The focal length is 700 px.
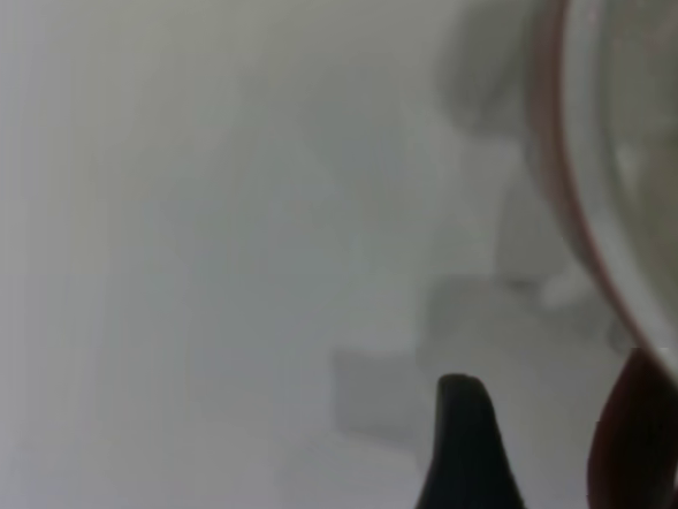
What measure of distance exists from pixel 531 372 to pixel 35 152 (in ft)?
0.483

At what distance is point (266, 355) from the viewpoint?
0.190 meters

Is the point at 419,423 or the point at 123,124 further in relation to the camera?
the point at 123,124

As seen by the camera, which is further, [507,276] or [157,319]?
[157,319]

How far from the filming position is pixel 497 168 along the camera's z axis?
0.159 metres

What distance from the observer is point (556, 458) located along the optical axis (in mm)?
167

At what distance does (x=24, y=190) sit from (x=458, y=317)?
0.130 meters

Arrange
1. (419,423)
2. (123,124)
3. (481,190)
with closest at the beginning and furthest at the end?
1. (419,423)
2. (481,190)
3. (123,124)

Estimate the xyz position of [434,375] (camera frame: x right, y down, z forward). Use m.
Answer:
(0.024, 0.031, 0.177)

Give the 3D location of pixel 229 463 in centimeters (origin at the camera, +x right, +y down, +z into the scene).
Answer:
(-3.1, 6.0, 20.2)

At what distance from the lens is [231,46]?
18.0cm

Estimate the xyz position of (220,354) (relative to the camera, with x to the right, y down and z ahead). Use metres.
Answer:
(-0.033, 0.028, 0.195)

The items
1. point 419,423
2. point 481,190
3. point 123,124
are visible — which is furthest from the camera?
point 123,124

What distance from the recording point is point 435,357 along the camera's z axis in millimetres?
173

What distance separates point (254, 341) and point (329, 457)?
3.7cm

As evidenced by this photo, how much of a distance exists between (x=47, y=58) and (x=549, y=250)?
0.474 ft

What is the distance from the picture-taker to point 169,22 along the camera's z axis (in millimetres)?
184

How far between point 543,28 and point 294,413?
0.114 m

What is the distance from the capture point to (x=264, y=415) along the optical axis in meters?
0.194

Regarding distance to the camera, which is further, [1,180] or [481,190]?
[1,180]

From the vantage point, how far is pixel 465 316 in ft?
0.552

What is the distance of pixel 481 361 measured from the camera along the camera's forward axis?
16.9 cm

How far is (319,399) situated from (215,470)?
42 mm
